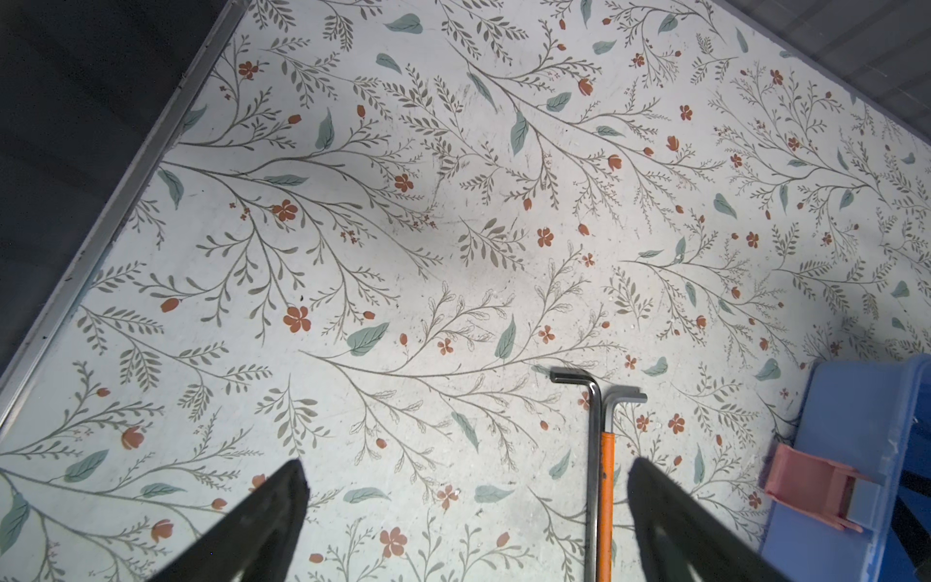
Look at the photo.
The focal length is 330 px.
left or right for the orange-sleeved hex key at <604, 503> Right for the orange-sleeved hex key at <604, 503>.
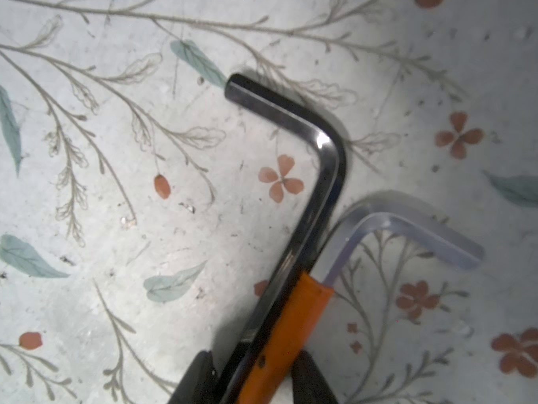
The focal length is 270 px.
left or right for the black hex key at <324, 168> Right for the black hex key at <324, 168>.
